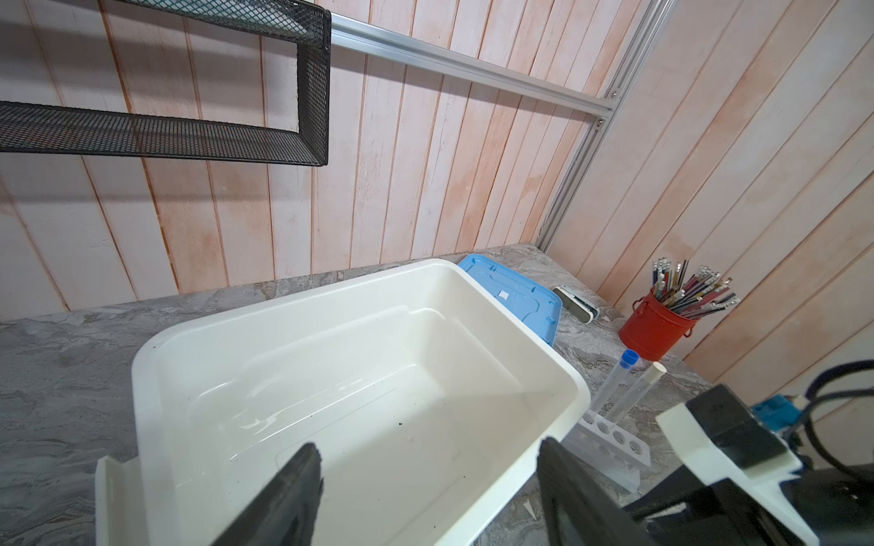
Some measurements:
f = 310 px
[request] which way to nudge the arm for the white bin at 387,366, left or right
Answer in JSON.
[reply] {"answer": "left"}
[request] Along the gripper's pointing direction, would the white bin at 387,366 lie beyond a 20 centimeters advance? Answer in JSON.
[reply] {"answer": true}
